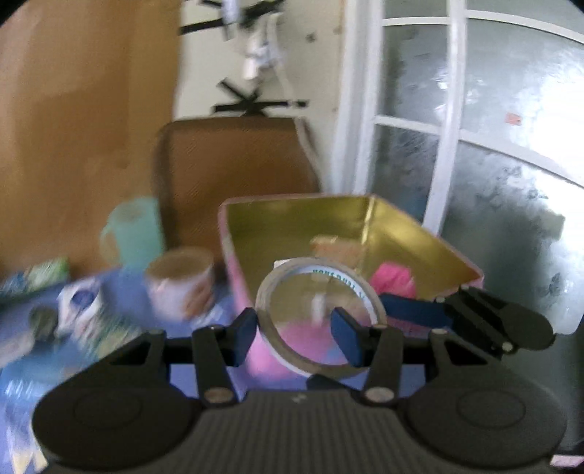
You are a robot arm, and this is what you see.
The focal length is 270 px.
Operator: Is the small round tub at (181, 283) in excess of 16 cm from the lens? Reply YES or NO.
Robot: YES
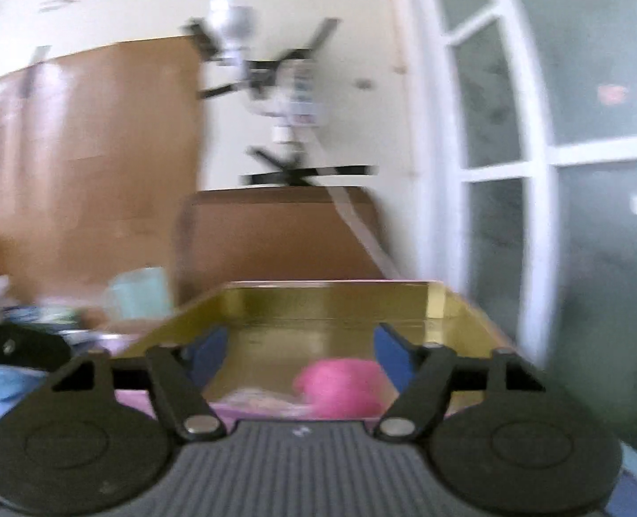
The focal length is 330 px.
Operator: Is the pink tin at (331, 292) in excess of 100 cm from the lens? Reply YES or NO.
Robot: NO
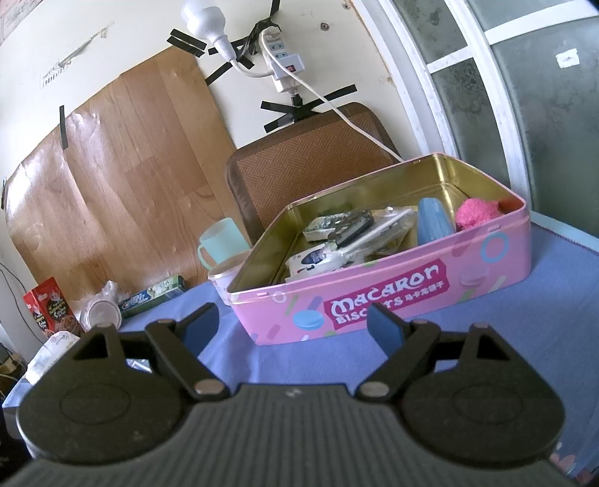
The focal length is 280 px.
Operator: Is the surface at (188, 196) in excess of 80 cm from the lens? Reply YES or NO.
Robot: NO
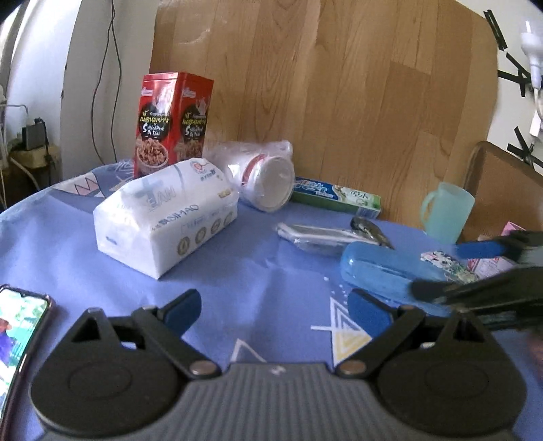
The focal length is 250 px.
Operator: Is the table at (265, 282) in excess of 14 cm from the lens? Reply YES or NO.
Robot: YES
